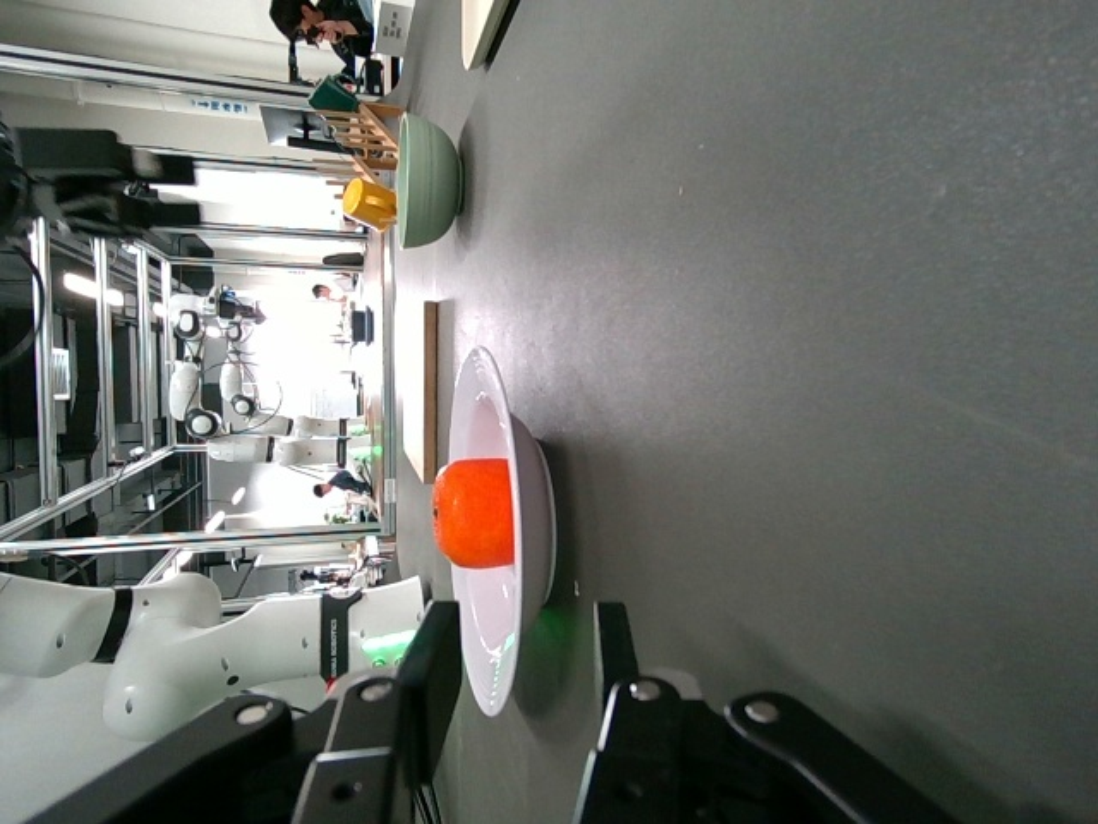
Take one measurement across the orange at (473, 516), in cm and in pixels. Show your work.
True span ≈ 6.4 cm
Endpoints: (470, 458), (476, 568)
Apparent span = √((476 − 470)² + (568 − 458)²) = 110 px
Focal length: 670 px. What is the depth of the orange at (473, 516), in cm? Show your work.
Depth = focal length × true span ÷ apparent span = 670 × 6.4 ÷ 110 = 39.0 cm
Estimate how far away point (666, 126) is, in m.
0.24
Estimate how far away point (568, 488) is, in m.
0.35
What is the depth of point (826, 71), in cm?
16.4
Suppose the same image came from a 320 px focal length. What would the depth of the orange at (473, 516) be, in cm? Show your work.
Depth = focal length × true span ÷ apparent span = 320 × 6.4 ÷ 110 = 18.6 cm
